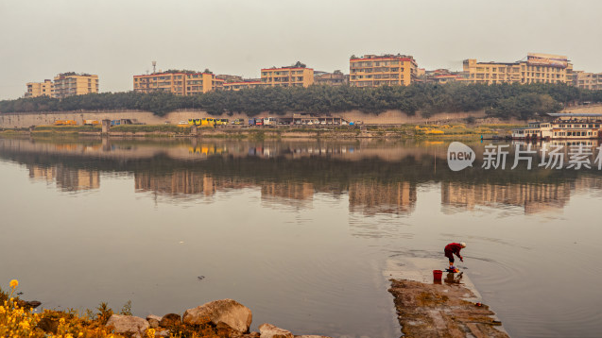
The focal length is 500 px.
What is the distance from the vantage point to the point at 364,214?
93.0 ft

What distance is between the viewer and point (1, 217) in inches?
1117

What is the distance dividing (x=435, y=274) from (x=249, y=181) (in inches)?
1074

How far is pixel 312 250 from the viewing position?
20.9m

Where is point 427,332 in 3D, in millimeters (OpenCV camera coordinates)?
(3157, 4098, 12782)

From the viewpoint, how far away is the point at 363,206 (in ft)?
102

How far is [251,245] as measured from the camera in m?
21.8

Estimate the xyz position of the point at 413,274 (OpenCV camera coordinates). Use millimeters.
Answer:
(3923, 3685, 17813)

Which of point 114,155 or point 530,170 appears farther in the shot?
point 114,155

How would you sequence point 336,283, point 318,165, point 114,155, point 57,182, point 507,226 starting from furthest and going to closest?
point 114,155 → point 318,165 → point 57,182 → point 507,226 → point 336,283

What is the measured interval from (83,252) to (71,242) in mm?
2134

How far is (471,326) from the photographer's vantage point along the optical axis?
1311cm

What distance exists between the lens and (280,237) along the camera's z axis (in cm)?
2329

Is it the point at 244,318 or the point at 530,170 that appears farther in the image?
the point at 530,170

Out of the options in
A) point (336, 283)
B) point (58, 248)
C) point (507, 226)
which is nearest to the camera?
point (336, 283)

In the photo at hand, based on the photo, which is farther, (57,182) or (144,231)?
(57,182)

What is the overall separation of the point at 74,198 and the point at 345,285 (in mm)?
24978

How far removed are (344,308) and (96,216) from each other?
18.6 m

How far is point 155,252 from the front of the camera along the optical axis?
68.0 ft

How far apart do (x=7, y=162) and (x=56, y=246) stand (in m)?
48.9

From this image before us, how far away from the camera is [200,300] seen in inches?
611

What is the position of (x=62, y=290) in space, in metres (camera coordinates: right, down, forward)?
(-7.83, 4.00, 16.23)

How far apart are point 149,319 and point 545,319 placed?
35.1ft
